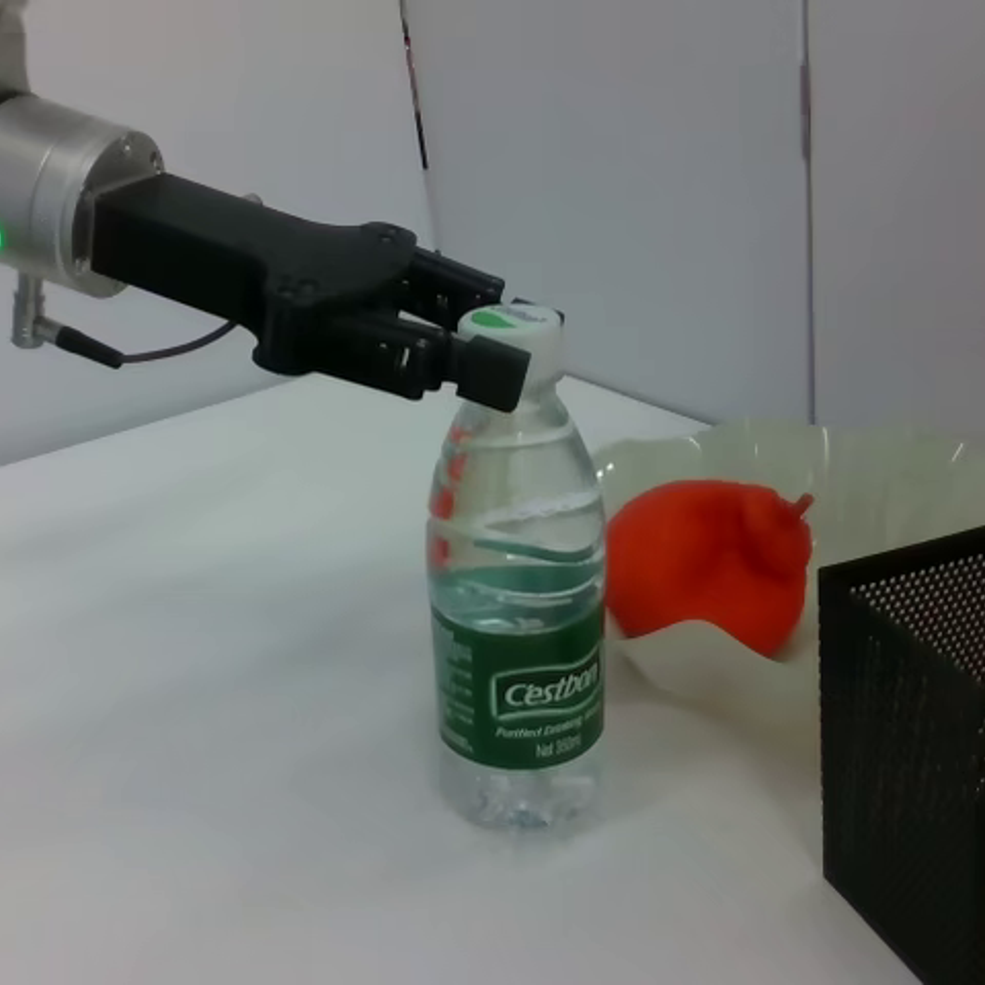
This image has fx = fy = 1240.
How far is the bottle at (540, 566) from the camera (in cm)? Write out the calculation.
Actual size ≈ 5.8 cm
Endpoints: (429, 566), (604, 566)
Size in pixels = 604 - 429 = 175 px
Distance = focal length × actual size / size in pixels = 1240 × 5.8 / 175 = 41.1 cm
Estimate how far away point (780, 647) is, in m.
0.516
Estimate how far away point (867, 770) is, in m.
0.360
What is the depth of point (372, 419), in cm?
88.3
